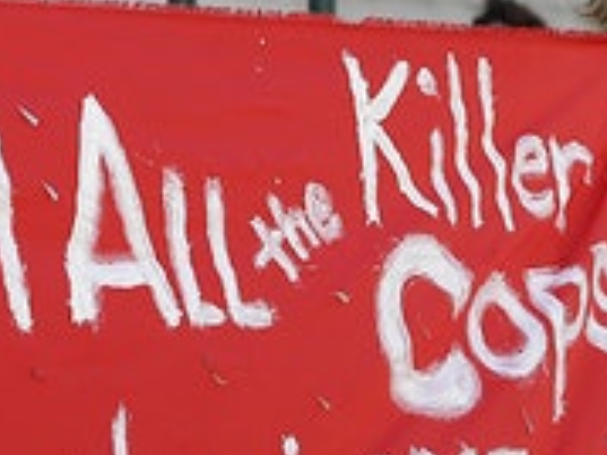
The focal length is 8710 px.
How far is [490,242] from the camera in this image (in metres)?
13.6

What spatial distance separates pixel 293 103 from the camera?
13387 mm

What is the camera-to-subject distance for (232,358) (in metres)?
13.0

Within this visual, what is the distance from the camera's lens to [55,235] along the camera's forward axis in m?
12.8

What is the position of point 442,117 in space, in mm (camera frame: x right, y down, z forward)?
(218, -173, 13689)

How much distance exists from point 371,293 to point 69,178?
2.22ft

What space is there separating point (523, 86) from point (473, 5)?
17.3m

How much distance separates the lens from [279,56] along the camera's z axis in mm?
13435

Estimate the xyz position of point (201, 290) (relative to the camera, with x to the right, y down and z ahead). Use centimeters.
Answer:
(-15, 9, 1300)

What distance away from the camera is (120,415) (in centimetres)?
1276

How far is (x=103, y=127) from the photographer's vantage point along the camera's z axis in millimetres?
12975

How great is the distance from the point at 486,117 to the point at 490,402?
1.76 ft

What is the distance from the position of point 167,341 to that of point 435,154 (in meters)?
0.88

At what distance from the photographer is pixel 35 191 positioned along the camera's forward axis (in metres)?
12.8

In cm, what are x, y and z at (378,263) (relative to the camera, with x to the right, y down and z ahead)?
(11, 5, 1337)

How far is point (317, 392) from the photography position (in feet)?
43.1

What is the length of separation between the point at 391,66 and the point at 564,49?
1.38 feet

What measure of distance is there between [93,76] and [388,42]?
0.79m
